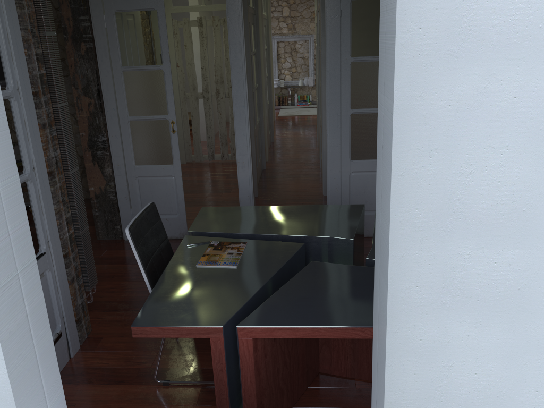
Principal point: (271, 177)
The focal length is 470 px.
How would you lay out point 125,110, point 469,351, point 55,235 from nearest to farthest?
point 469,351 < point 55,235 < point 125,110

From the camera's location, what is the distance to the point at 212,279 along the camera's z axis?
7.73 ft

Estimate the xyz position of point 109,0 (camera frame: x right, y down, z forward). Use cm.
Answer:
(-134, -146, 388)

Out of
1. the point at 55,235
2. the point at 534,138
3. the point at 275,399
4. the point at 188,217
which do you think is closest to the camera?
the point at 534,138

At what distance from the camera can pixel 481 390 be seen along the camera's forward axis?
4.46 feet

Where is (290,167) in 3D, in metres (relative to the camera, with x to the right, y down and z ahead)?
(0.27, -0.14, 6.72)

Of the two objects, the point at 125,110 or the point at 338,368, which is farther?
the point at 125,110

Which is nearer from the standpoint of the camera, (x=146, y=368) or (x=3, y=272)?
(x=3, y=272)

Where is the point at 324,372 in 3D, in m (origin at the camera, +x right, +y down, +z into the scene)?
(0.29, 1.08, 2.62)

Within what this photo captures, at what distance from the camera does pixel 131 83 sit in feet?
13.4

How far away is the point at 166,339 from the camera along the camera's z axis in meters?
2.99

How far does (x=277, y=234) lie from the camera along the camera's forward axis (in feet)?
9.39

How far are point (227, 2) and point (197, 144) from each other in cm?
355

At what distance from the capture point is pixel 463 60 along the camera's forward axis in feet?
3.61

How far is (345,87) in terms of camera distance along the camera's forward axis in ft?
13.0

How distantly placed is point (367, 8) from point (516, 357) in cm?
309

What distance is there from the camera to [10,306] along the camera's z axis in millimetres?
1215

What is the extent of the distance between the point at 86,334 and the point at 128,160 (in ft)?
5.62

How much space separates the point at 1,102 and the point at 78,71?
3139mm

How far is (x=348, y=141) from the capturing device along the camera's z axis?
13.4ft

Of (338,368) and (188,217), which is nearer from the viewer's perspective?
(338,368)

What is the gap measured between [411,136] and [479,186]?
0.22 m

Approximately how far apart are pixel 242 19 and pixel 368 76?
45.1 inches
